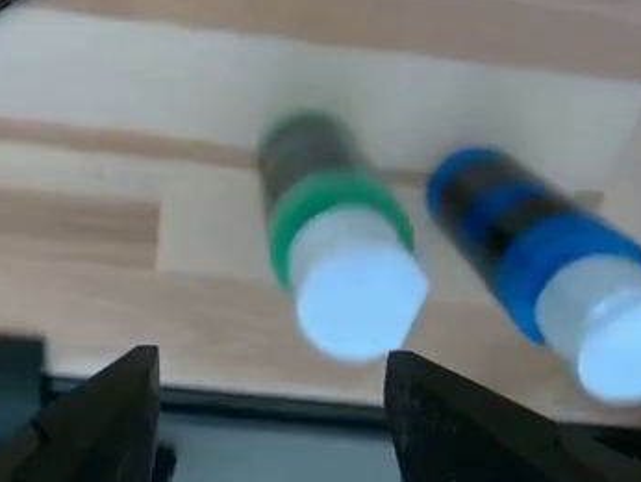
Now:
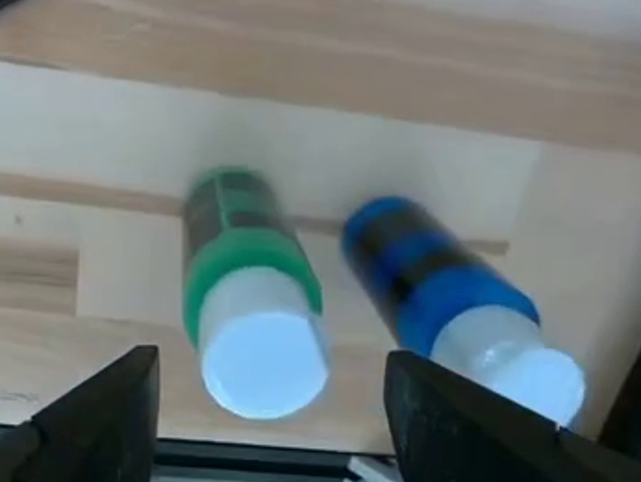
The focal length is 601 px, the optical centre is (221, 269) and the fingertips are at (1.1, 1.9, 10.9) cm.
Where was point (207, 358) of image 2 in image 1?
[301, 301]
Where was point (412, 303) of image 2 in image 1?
[512, 253]
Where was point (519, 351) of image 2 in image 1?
[635, 300]
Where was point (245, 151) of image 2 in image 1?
[323, 100]
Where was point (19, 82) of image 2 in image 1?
[99, 35]
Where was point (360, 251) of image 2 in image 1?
[448, 203]
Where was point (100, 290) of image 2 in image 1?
[181, 244]
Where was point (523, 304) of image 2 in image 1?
[635, 252]
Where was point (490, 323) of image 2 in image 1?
[600, 272]
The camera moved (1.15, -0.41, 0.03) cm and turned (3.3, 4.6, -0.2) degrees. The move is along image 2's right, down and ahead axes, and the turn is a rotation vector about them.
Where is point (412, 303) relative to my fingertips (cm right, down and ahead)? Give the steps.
Match in image 1: (512, 253)
Lens distortion: small
With the camera's turn undone = (512, 253) rotated by (-3.3, -4.6, 0.2) degrees = (455, 288)
Parallax in x = 455 - 412 = 43 px
Pixels from centre = 455 - 221 = 234 px
Depth = (focal length · move right - pixels from centre · move ahead) / parallax = (601 · 1.15 - 234 · 0.03) / 43 = (691.15 - 7.02) / 43 = 684.13 / 43 = 15.9 cm
Right of the camera = (x - centre x) · depth / focal length = (412 - 221) · 15.9 / 601 = 5.1 cm
Down from the camera = (y - centre y) · depth / focal length = (303 - 269) · 15.9 / 601 = 0.9 cm
From the fingertips = (right, down, depth) - fingertips = (5.1, 0.9, 15.9) - (1.1, 1.9, 10.9) = (4.0, -1.0, 5.0) cm
Would the fingertips close on that exact spot? no
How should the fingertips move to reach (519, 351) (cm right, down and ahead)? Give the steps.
Match in image 1: (635, 300)
Lens distortion: small
With the camera's turn undone = (635, 300) rotated by (-3.3, -4.6, 0.2) degrees = (569, 334)
Parallax in x = 569 - 519 = 50 px
Pixels from centre = 569 - 221 = 348 px
Depth = (focal length · move right - pixels from centre · move ahead) / parallax = (601 · 1.15 - 348 · 0.03) / 50 = (691.15 - 10.44) / 50 = 680.71 / 50 = 13.6 cm
Right of the camera = (x - centre x) · depth / focal length = (519 - 221) · 13.6 / 601 = 6.7 cm
Down from the camera = (y - centre y) · depth / focal length = (351 - 269) · 13.6 / 601 = 1.9 cm
From the fingertips = (right, down, depth) - fingertips = (6.7, 1.9, 13.6) - (1.1, 1.9, 10.9) = (5.6, 0.0, 2.7) cm
Would the fingertips close on that exact spot? no
